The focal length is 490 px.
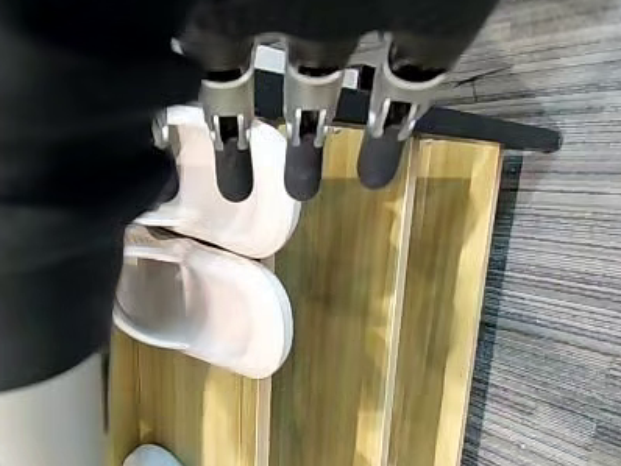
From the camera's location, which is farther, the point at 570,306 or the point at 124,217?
the point at 570,306

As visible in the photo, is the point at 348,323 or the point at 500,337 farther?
the point at 500,337

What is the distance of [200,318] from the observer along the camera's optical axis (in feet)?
1.17

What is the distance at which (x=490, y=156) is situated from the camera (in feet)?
1.88

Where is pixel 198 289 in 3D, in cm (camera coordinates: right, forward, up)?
(-8.2, 35.2, -4.1)

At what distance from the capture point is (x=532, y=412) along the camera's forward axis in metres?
0.64

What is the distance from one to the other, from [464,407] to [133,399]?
0.38m

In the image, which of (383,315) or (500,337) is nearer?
(383,315)

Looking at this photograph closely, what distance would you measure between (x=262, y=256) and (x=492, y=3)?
0.24 m

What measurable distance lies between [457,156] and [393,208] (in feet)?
0.54

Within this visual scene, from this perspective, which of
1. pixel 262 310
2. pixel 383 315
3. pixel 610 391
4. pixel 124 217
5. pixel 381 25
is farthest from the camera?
pixel 610 391

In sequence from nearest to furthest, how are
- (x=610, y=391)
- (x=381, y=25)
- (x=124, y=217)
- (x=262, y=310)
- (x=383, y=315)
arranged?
(x=124, y=217) < (x=381, y=25) < (x=262, y=310) < (x=383, y=315) < (x=610, y=391)

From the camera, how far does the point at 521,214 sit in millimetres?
647

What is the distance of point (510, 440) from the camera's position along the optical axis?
25.70 inches

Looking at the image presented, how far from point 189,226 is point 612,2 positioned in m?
0.50

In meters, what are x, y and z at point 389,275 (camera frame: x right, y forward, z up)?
(0.070, 0.466, -0.040)

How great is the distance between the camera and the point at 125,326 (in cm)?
34.8

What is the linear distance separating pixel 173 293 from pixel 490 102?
1.572ft

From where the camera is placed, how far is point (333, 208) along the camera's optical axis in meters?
0.50

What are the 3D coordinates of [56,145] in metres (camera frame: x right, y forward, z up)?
(-0.024, 0.044, 0.009)

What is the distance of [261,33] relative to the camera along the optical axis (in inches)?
3.13

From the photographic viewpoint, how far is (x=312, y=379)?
520 mm

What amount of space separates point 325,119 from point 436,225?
0.46 metres
